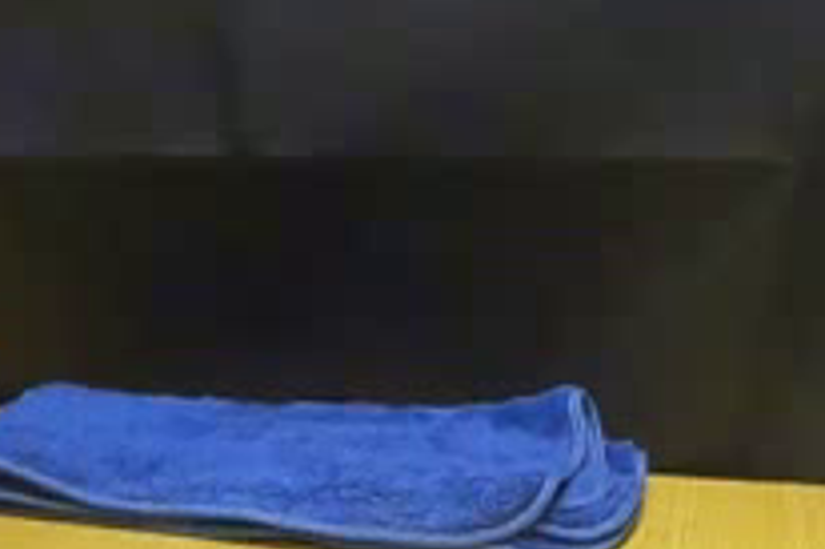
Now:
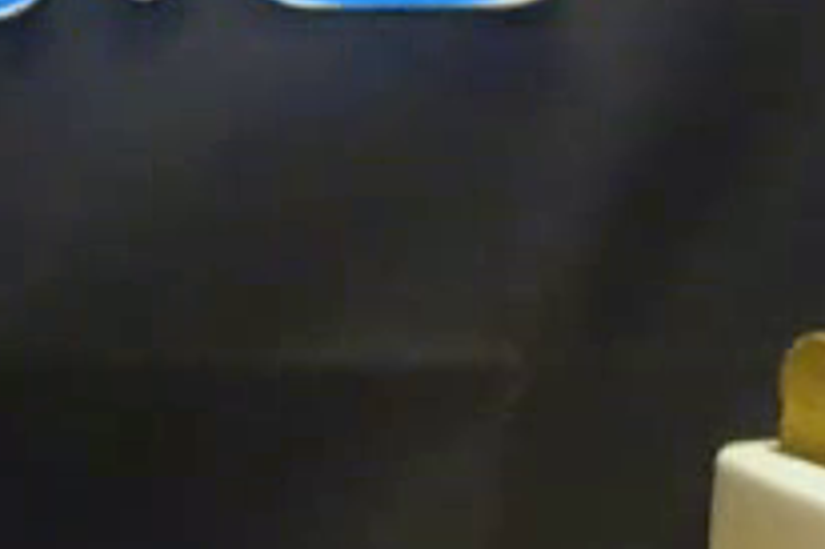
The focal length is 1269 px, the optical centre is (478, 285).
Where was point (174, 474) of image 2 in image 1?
[507, 254]
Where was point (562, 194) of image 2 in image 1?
out of view
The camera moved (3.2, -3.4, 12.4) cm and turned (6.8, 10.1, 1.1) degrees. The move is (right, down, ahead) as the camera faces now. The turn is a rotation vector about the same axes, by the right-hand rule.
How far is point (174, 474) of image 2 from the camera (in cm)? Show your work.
Same point in image 1: (507, 254)
Lens distortion: too large to triangulate
Depth by eye: about 55.3 cm
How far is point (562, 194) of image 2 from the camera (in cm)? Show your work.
Same point in image 1: out of view, so can't triangulate
Depth by eye: about 55.5 cm
